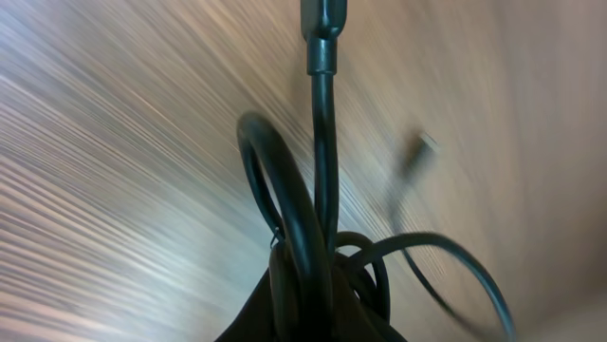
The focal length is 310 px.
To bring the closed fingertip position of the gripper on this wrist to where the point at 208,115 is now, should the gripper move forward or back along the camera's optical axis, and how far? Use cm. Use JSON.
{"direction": "forward", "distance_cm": 8.5}

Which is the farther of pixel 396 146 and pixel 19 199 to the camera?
pixel 396 146

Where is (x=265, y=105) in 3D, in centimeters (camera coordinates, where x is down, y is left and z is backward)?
(-4.0, 2.4, -18.7)

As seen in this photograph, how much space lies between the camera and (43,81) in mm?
147

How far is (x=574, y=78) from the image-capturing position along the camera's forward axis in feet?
0.83

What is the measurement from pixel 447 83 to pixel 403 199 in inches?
4.13

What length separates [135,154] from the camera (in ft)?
0.59

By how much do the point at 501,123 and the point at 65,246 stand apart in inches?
13.38

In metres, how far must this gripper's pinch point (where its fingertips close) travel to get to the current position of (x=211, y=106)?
0.12

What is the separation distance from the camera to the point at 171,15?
0.15m

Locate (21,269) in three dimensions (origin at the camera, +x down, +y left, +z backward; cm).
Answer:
(6.4, 18.6, -20.1)

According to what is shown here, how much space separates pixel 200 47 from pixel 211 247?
14.7cm

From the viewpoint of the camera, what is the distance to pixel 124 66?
15.4 cm

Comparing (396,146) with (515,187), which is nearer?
(396,146)

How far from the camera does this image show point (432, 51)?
0.20m

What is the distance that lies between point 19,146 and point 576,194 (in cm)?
51.3

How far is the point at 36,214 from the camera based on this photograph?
18.3 centimetres

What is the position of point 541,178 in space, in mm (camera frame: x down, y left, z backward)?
(6, -249, -319)

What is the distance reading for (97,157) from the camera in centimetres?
17.5

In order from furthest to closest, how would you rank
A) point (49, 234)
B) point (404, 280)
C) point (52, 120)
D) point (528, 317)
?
point (528, 317) > point (404, 280) > point (49, 234) > point (52, 120)

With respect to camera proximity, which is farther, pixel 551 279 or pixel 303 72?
pixel 551 279

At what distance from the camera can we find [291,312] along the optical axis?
0.07 meters

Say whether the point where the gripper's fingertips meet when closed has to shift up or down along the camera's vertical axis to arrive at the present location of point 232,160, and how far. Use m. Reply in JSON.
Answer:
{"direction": "up", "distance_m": 0.042}

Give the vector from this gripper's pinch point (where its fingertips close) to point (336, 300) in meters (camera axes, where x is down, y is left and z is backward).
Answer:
(-0.004, -0.008, 0.025)

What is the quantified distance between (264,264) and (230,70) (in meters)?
0.17

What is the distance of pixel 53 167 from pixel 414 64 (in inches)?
8.91

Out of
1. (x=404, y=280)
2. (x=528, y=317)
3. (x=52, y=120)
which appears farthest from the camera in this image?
(x=528, y=317)
